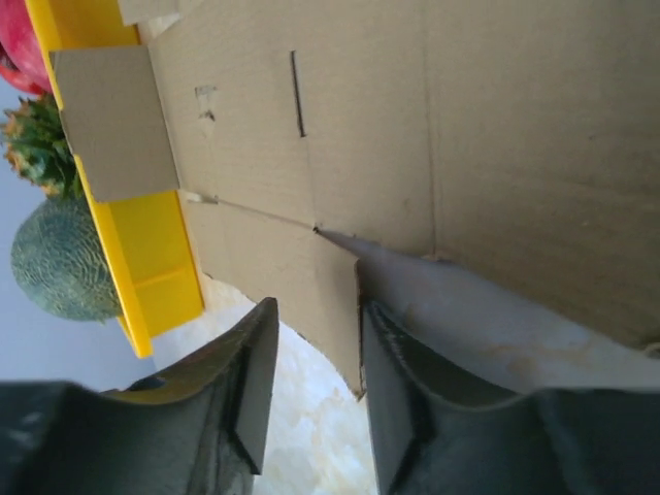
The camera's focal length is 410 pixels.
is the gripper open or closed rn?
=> It's mostly closed, with the fingertips close together around the edge of a cardboard flap.
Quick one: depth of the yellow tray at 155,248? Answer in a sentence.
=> I'd estimate 12.3 inches.
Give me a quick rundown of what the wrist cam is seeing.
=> Brown cardboard with flaps and a slit fills most of the view, with the dark gripper fingers at one of its flaps. A yellow plastic container is at the left, with a netted-skin melon, a spiky green leafy top and something red next to it. The surface below is pale and mottled.
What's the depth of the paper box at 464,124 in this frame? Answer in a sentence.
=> The paper box at 464,124 sits about 3.8 inches away.
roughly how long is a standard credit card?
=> About 8.6 cm
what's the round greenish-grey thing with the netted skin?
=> It looks like a melon, probably a cantaloupe type.
